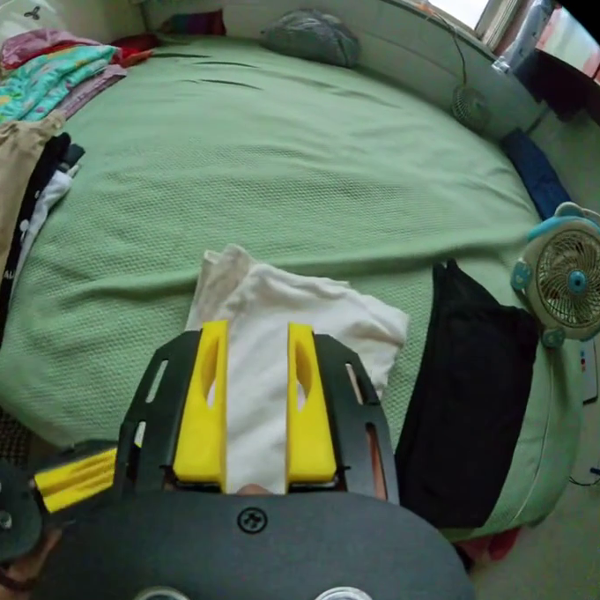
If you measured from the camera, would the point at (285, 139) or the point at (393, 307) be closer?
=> point at (393, 307)
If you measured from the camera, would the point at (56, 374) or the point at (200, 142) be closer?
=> point at (56, 374)
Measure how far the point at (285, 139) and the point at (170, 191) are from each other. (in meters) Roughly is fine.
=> 0.28
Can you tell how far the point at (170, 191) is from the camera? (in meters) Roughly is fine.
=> 0.36
